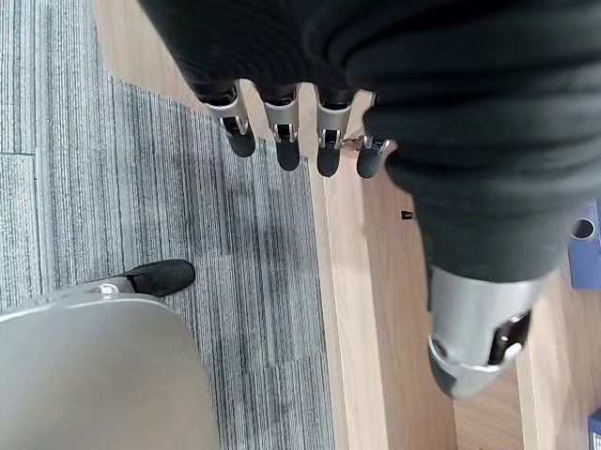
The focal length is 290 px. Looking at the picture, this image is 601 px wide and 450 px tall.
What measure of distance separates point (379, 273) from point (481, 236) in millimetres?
662

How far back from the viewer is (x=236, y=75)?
8.2 cm

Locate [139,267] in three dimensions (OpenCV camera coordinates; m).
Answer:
(-0.300, 0.046, 0.520)

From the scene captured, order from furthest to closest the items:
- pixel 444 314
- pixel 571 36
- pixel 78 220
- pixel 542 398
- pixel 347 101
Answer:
1. pixel 78 220
2. pixel 542 398
3. pixel 347 101
4. pixel 444 314
5. pixel 571 36

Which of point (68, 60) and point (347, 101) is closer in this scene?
point (347, 101)

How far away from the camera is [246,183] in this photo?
636mm

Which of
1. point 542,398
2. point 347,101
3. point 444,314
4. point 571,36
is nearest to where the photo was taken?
point 571,36

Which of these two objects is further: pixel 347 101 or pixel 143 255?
pixel 143 255

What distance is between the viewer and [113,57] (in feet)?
1.467

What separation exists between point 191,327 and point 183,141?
36.6 centimetres

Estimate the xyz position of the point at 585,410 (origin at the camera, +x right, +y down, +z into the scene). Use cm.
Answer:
(33.2, 20.2, 34.8)

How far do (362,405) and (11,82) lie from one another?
886 millimetres

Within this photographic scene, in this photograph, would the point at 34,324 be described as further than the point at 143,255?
No

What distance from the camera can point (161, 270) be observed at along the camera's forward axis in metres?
0.525

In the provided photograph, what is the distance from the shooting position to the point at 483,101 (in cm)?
4.4

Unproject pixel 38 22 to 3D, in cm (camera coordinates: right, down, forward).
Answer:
(-46.5, -37.9, 49.1)

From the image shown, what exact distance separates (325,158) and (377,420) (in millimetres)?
680

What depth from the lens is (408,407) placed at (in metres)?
0.703

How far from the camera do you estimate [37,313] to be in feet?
0.450

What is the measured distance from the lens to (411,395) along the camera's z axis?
711 millimetres

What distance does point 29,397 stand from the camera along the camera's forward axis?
0.416 feet

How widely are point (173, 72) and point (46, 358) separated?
1.519 ft

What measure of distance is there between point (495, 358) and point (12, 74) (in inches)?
28.62
